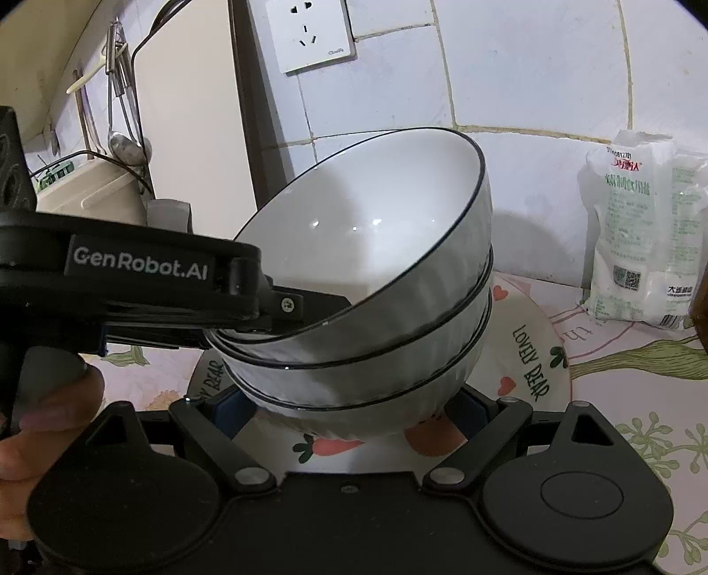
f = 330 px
Q: What distance separates the spot at pixel (101, 142) from the camera?
a. 109.8 cm
b. 56.9 cm
c. 29.4 cm
A: b
Q: How far away from the viewer does the spot at pixel (224, 199) sit?
a. 24.6 cm
b. 36.8 cm
A: b
Q: What is the distance between the camera and the spot at pixel (458, 49)?
a. 9.0 cm
b. 18.9 cm
c. 39.7 cm
d. 83.2 cm
A: b
Q: Quick one: the spot at pixel (133, 263) or the spot at pixel (283, 462), which is farther out from the camera?
a. the spot at pixel (283, 462)
b. the spot at pixel (133, 263)
A: a
Q: Guess how far the spot at pixel (570, 130) is from the lens.
a. 84.0 cm
b. 39.2 cm
c. 18.3 cm
A: c
Q: How far back from the lens is the spot at pixel (412, 297)?
a. 5.1 cm
b. 7.1 cm
c. 14.2 cm
d. 10.1 cm
A: b
